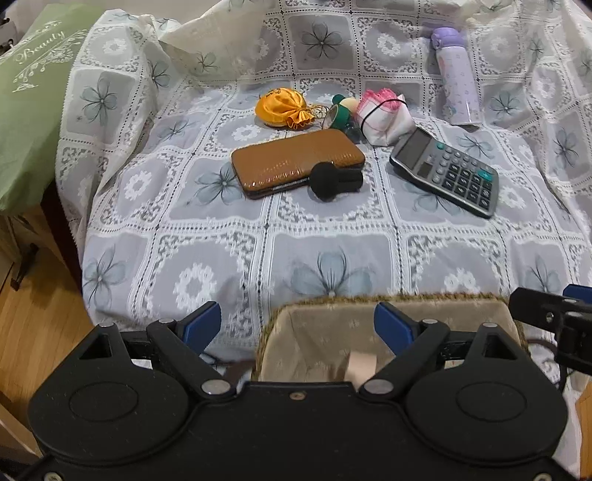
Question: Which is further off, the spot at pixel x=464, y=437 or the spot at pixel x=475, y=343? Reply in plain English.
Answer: My answer is the spot at pixel x=475, y=343.

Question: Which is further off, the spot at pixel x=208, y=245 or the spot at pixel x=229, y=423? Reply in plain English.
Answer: My answer is the spot at pixel x=208, y=245.

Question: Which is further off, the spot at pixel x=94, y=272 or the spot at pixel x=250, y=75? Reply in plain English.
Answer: My answer is the spot at pixel x=250, y=75.

